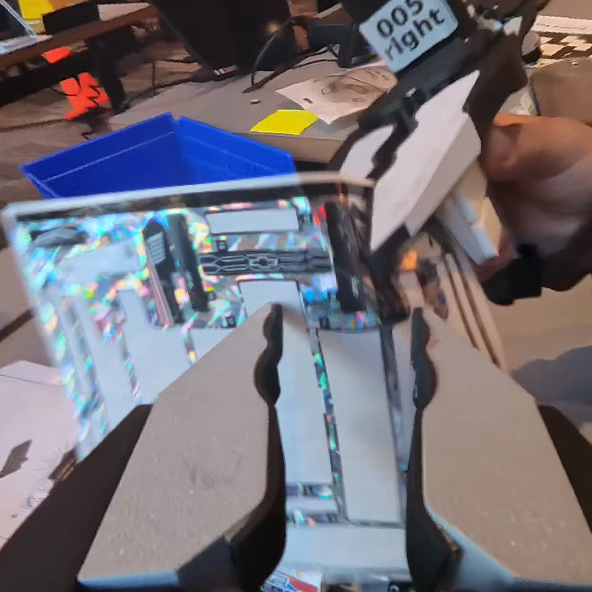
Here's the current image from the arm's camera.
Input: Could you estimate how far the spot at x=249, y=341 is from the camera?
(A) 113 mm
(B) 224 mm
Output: (A)
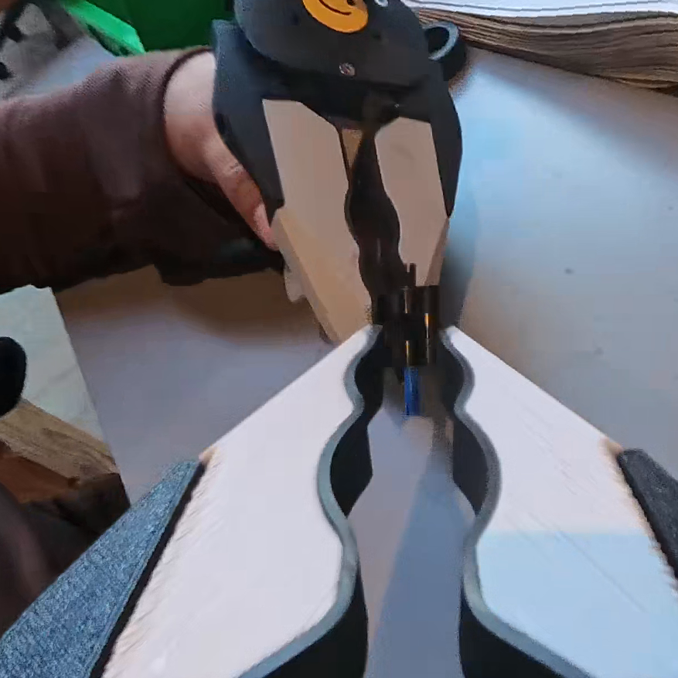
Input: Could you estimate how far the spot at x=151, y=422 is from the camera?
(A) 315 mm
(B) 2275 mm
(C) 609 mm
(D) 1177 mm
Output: (A)
